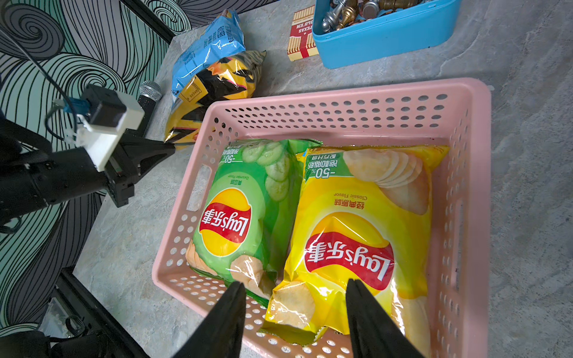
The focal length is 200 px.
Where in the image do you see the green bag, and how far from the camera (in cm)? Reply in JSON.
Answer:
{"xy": [245, 210], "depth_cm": 24.3}

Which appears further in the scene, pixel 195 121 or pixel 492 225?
pixel 195 121

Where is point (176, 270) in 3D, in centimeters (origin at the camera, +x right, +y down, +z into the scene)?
(-16.6, 12.5, 28.9)

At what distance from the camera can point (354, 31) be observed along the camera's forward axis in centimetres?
27.7

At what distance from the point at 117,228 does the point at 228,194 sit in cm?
42.2

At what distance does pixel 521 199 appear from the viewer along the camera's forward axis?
193 mm

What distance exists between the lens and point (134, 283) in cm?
40.6

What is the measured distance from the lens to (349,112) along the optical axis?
25.0cm

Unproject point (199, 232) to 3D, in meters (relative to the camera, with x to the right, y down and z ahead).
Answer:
(-0.120, 0.068, 0.262)

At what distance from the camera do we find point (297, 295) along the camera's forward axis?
19.9 centimetres

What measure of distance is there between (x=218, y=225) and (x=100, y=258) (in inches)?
17.89

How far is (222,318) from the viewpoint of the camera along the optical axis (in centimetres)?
7.3

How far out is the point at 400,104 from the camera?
21.6 cm

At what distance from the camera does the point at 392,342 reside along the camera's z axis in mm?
62

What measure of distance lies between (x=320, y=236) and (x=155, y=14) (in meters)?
0.843

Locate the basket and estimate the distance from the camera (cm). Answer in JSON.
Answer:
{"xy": [358, 95], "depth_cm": 22.2}

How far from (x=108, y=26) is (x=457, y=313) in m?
0.914

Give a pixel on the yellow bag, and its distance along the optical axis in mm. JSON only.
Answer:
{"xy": [365, 223], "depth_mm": 182}

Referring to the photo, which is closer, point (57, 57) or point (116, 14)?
point (57, 57)

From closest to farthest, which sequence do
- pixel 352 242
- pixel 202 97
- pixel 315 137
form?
pixel 352 242, pixel 315 137, pixel 202 97
